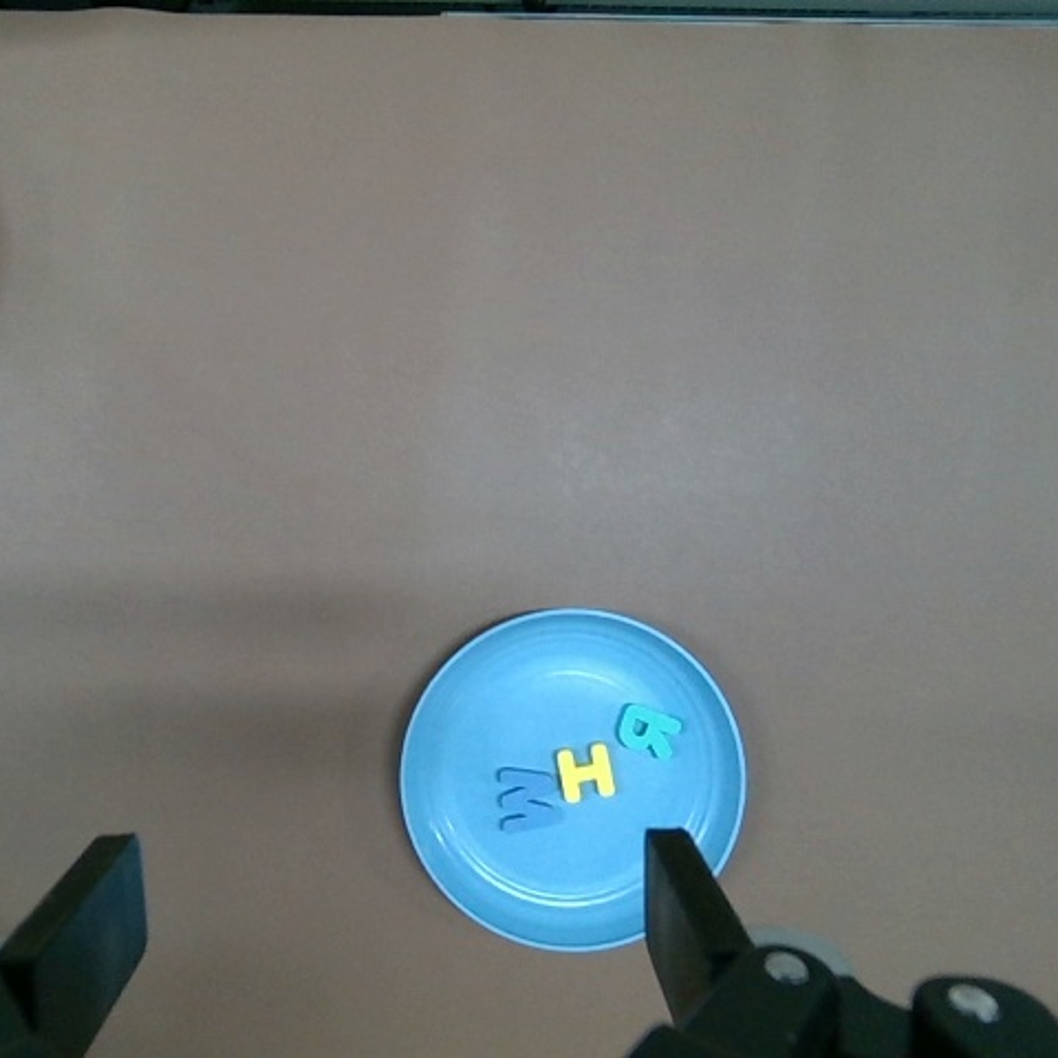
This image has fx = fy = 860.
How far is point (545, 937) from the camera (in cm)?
49.2
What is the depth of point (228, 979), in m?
0.52
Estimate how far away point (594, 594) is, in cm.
51.2
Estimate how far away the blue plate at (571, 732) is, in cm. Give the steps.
Real size ~ 19.8 cm
Opposite edges: (438, 886), (700, 667)
Size in the image = sqrt((700 - 438)**2 + (886 - 667)**2) = 341 px
Depth = focal length * real size / size in the image = 860 * 19.8 / 341 = 49.9 cm
